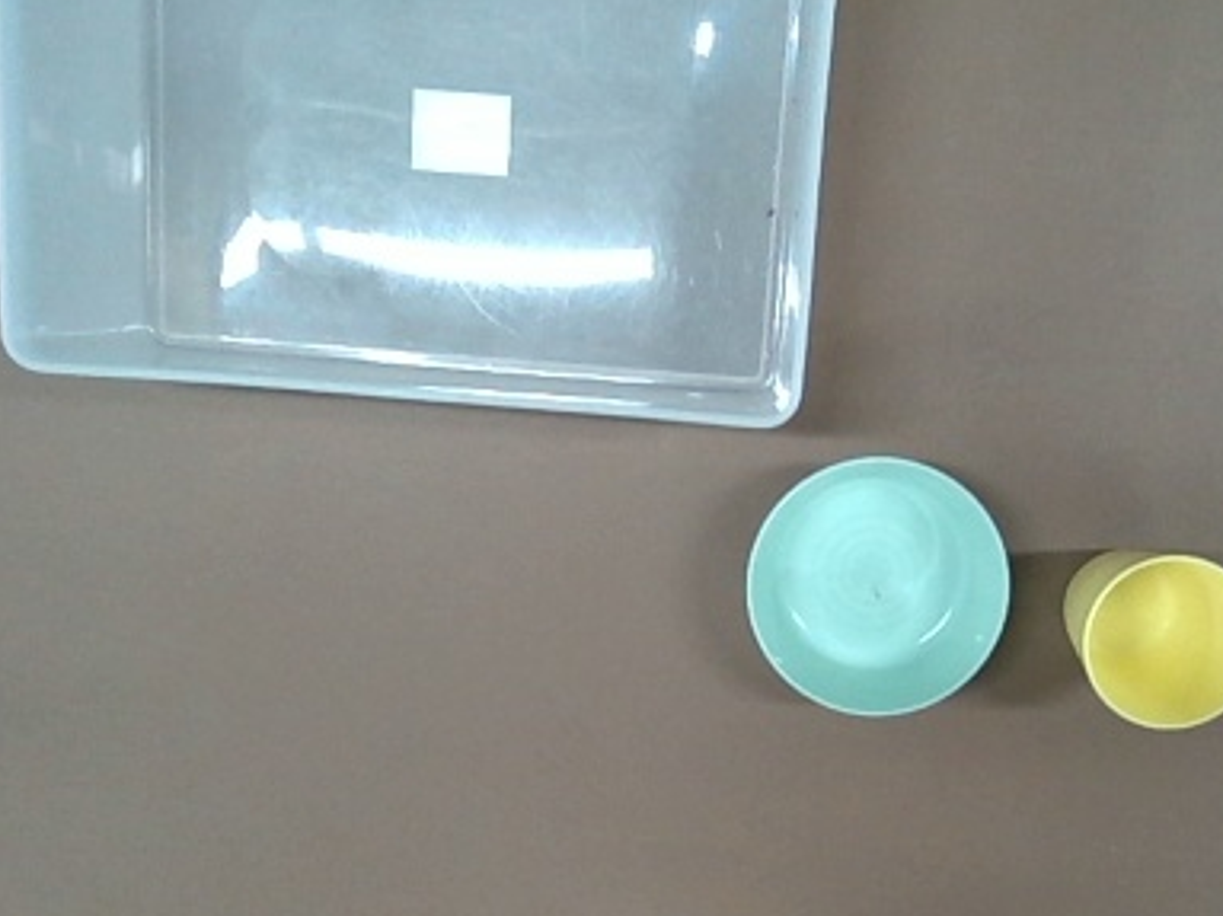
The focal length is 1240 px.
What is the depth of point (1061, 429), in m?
0.590
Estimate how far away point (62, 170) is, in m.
0.507
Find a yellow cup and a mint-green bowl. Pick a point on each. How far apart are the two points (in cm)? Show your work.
Yellow cup: at (1170, 639), depth ~ 57.6 cm
Mint-green bowl: at (879, 588), depth ~ 60.5 cm
Difference in the image plane ~ 13.5 cm
Depth difference = 60.5 - 57.6 = 2.9 cm
Distance = sqrt(difference in the image plane**2 + depth difference**2) = sqrt(13.5**2 + 2.9**2) = 13.8 cm
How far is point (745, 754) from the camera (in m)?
0.621
